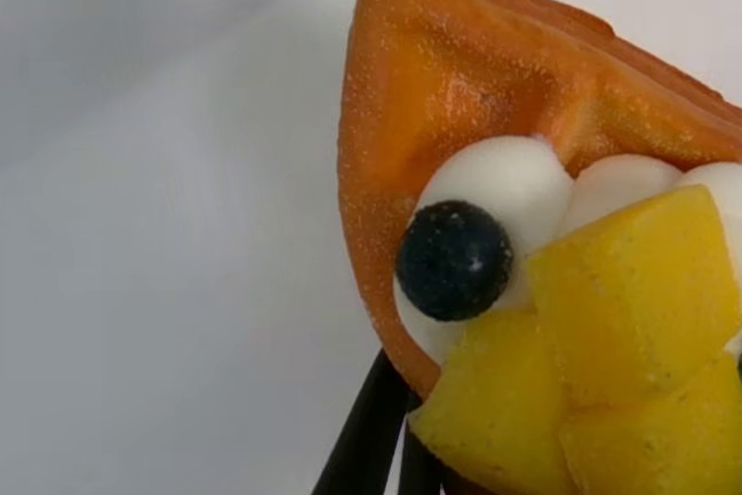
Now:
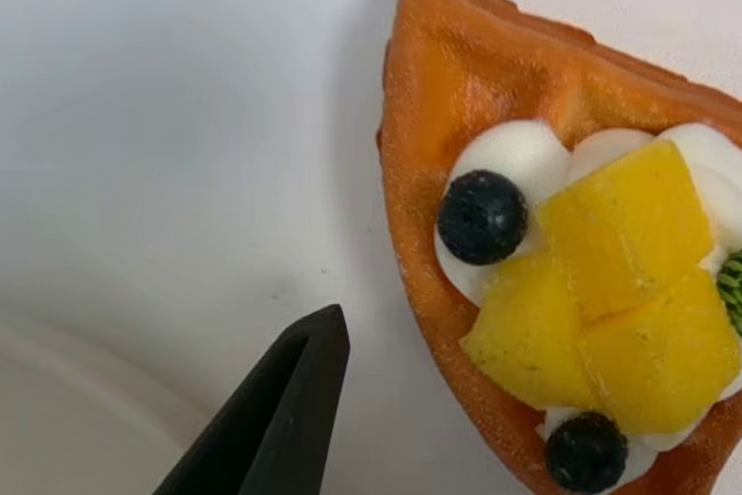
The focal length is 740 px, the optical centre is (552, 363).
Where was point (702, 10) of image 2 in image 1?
out of view
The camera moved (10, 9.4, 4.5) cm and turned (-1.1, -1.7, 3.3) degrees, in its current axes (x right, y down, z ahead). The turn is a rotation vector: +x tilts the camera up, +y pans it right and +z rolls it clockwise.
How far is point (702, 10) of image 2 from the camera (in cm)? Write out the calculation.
In image 1: out of view, so can't triangulate
Depth by eye: about 14.2 cm
